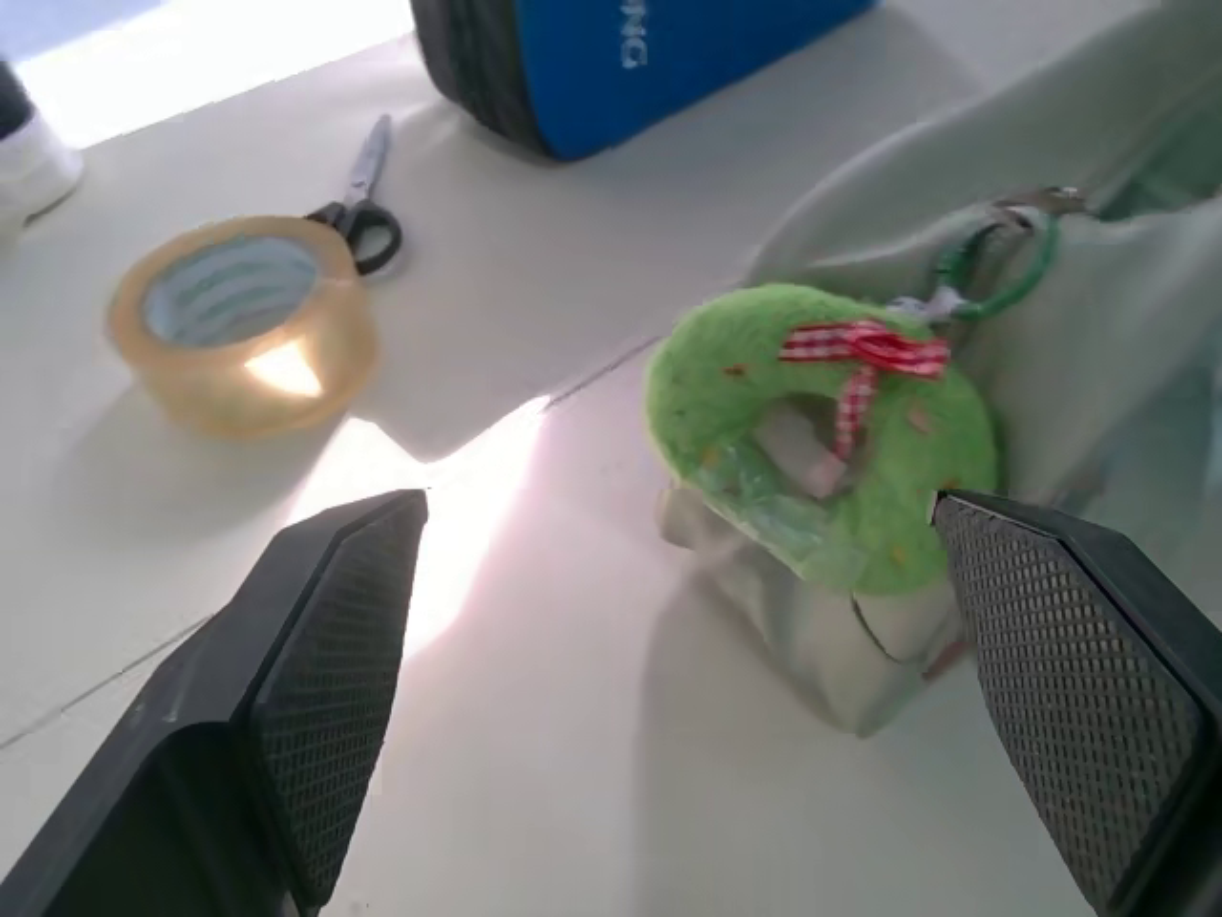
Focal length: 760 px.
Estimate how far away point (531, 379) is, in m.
0.346
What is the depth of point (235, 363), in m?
0.311
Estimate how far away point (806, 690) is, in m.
0.246
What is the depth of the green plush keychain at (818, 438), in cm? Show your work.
True size ≈ 5.7 cm
Edges: (746, 531), (912, 319)
Apparent size = √((912 − 746)² + (531 − 319)²) = 269 px
Depth = focal length × true size ÷ apparent size = 760 × 5.7 ÷ 269 = 16.1 cm
